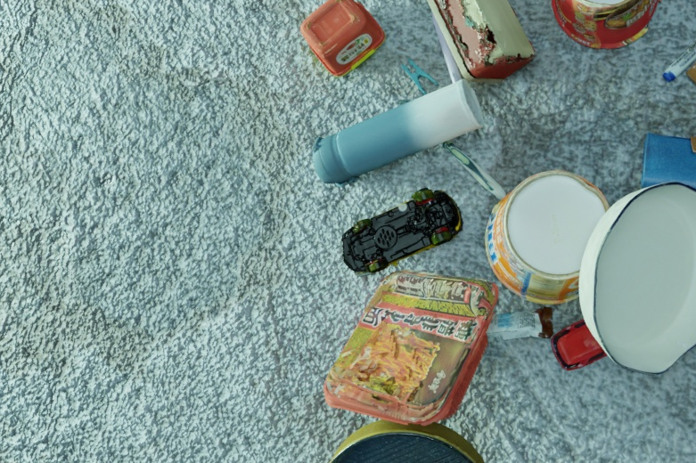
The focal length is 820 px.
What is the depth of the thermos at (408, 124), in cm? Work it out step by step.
Edges: (313, 168), (477, 100)
Physical size across the view ≈ 22.0 cm
Size in pixels = √((477 − 313)² + (168 − 100)²) = 178 px
Distance = focal length × physical size / size in pixels = 820 × 22.0 / 178 = 101.3 cm
